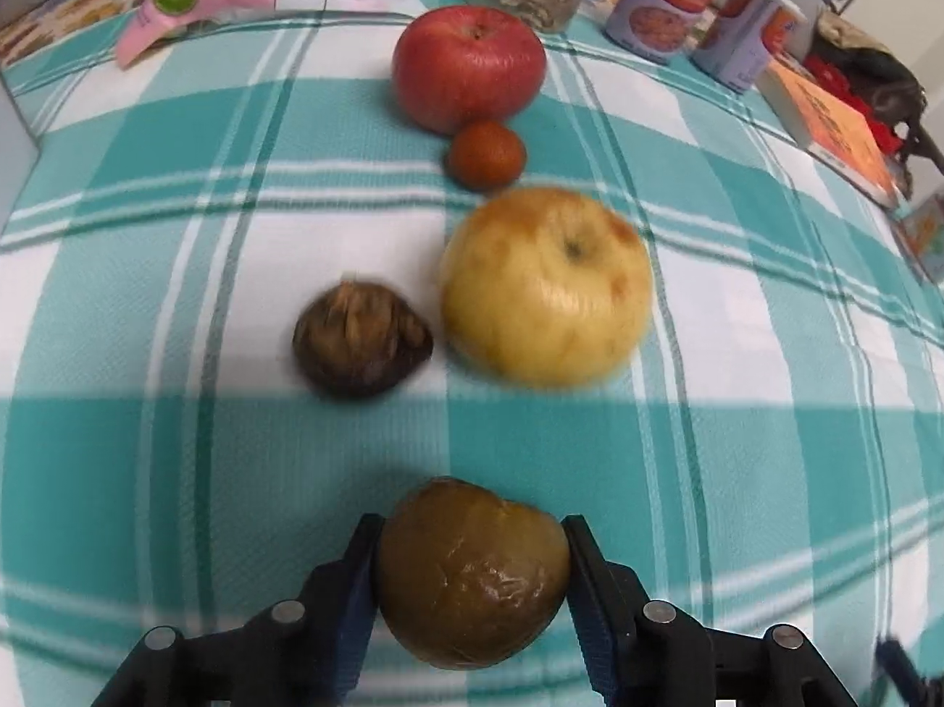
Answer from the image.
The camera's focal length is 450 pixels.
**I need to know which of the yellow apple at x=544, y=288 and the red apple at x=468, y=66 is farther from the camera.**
the red apple

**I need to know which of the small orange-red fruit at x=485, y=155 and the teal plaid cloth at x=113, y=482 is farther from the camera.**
the small orange-red fruit

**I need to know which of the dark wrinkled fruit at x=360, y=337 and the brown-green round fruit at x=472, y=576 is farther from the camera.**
the dark wrinkled fruit

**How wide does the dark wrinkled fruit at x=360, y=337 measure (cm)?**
4 cm

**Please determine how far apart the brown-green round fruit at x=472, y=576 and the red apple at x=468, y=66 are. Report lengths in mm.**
176 mm

